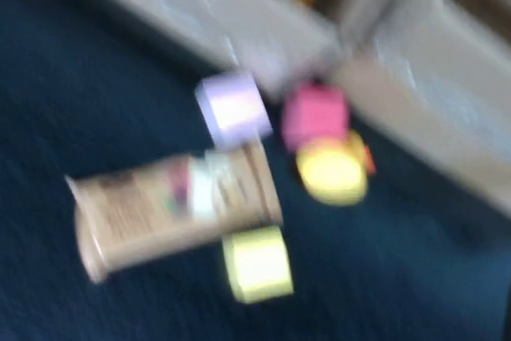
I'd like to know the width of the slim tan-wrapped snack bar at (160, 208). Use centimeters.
approx. 6.4 centimetres

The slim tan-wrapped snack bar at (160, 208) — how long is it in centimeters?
approx. 13.6 centimetres

